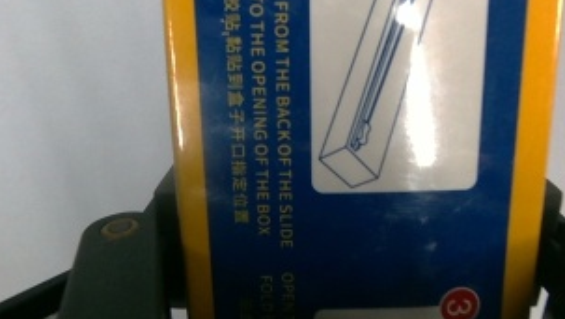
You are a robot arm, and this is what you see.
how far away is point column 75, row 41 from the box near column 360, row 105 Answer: 121 millimetres
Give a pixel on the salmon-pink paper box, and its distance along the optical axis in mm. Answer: No salmon-pink paper box in view, so I can't say.
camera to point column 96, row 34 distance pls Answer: 145 millimetres
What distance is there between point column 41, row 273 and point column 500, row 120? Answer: 171 millimetres
